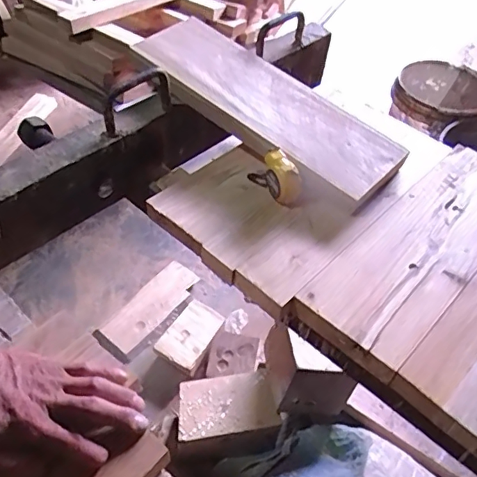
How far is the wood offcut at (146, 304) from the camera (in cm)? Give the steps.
Opposite edges: (185, 267), (107, 350)
True size ≈ 32.5 cm
Size in pixels = sqrt((185 - 107)^2 + (350 - 267)^2) = 114 px
Focal length ≈ 500 px
Depth = focal length * true size / size in pixels = 500 * 32.5 / 114 = 142.5 cm
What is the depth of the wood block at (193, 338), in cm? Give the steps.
Opposite edges: (211, 308), (171, 363)
True size ≈ 18.0 cm
Size in pixels = sqrt((211 - 171)^2 + (363 - 308)^2) = 68 px
Depth = focal length * true size / size in pixels = 500 * 18.0 / 68 = 132.4 cm
